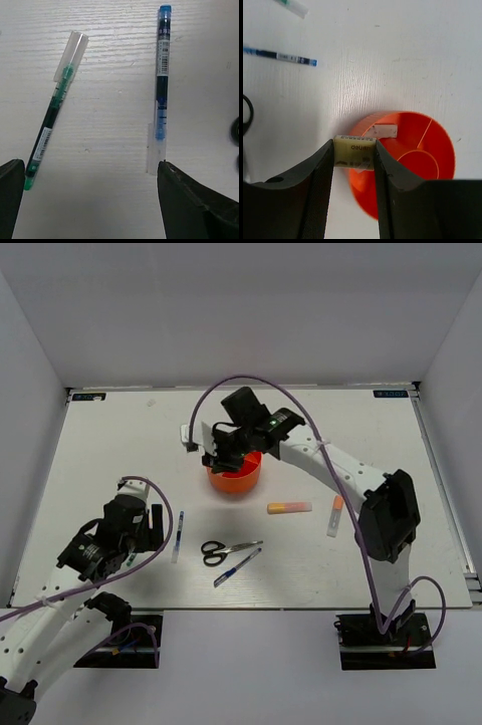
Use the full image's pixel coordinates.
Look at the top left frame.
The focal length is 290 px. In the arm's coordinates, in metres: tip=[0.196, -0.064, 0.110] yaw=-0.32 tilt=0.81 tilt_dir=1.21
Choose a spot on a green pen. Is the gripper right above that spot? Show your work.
Green pen: at (54, 114)
Going straight down, the gripper lands at: (89, 145)
Error right in the image ≈ -0.030 m
Error up in the image ≈ 0.027 m
Image right, in the arm's axes = (cos(yaw), sin(yaw)) = (cos(-0.32), sin(-0.32)) = (0.949, -0.315)
Image up, in the arm's axes = (-sin(yaw), cos(yaw)) = (0.315, 0.949)
Move = error right × image right + error up × image up = -0.030 × (0.949, -0.315) + 0.027 × (0.315, 0.949) = (-0.020, 0.035) m
New position = tip + move = (0.196, -0.064) + (-0.020, 0.035) = (0.176, -0.029) m
Distance to move = √((-0.020)² + 0.035²) = 0.040 m
Lined up (within 0.02 m)? 0.040 ≥ 0.02, so no
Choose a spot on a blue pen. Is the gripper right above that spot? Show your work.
Blue pen: at (162, 77)
Going straight down, the gripper lands at: (89, 145)
Error right in the image ≈ 0.061 m
Error up in the image ≈ 0.057 m
Image right, in the arm's axes = (cos(yaw), sin(yaw)) = (cos(-0.32), sin(-0.32)) = (0.949, -0.315)
Image up, in the arm's axes = (-sin(yaw), cos(yaw)) = (0.315, 0.949)
Move = error right × image right + error up × image up = 0.061 × (0.949, -0.315) + 0.057 × (0.315, 0.949) = (0.076, 0.035) m
New position = tip + move = (0.196, -0.064) + (0.076, 0.035) = (0.272, -0.029) m
Distance to move = √(0.076² + 0.035²) = 0.084 m
Lined up (within 0.02 m)? 0.084 ≥ 0.02, so no
